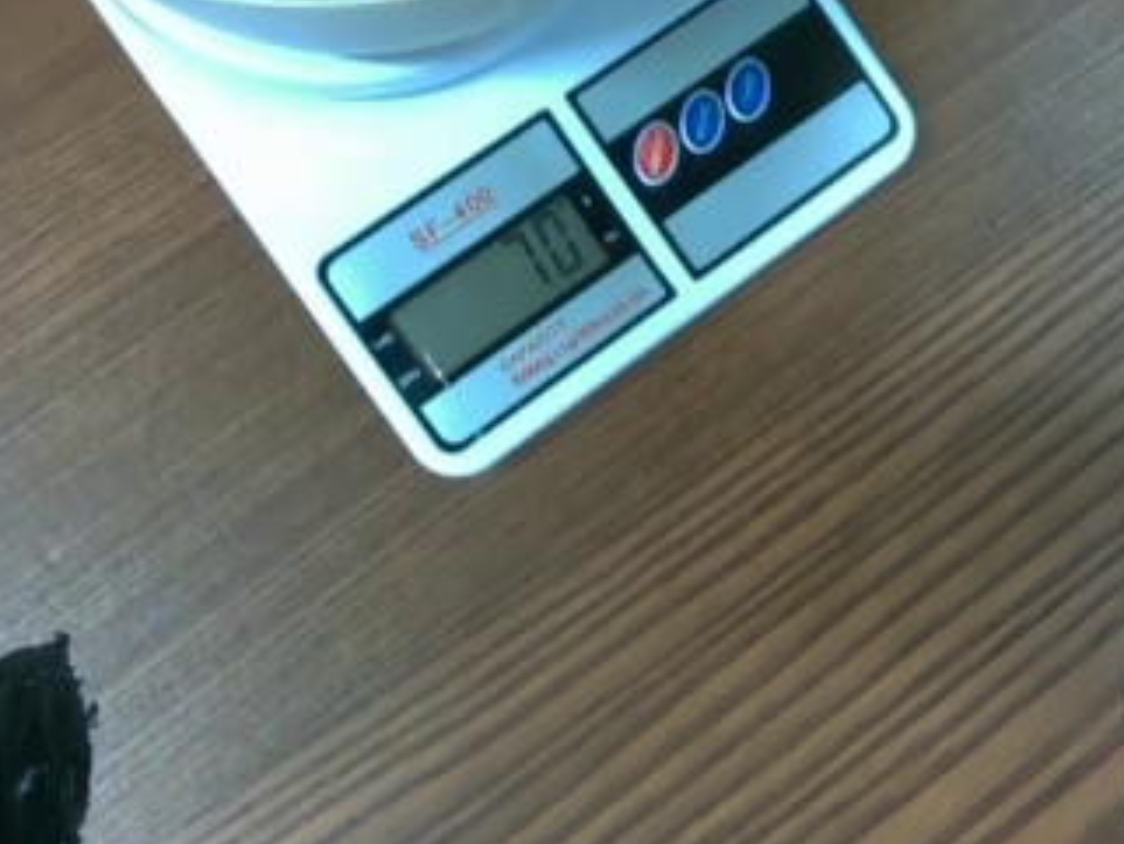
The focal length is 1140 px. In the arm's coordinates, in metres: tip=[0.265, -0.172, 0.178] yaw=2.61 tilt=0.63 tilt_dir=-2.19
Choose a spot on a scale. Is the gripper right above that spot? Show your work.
Scale: pixel (516, 211)
Spot straight below the gripper: (584, 581)
Error right in the picture ≈ -0.019 m
Error up in the picture ≈ 0.087 m
Picture right, in the arm's axes = (cos(yaw), sin(yaw)) = (cos(2.61), sin(2.61)) = (-0.862, 0.507)
Picture up, in the arm's axes = (-sin(yaw), cos(yaw)) = (-0.507, -0.862)
Move = error right × picture right + error up × picture up = -0.019 × (-0.862, 0.507) + 0.087 × (-0.507, -0.862) = (-0.028, -0.085) m
Target = tip + move = (0.265, -0.172) + (-0.028, -0.085) = (0.237, -0.257) m
Length of the move = √((-0.028)² + (-0.085)²) = 0.089 m
Lined up (within 0.02 m)? 0.089 ≥ 0.02, so no
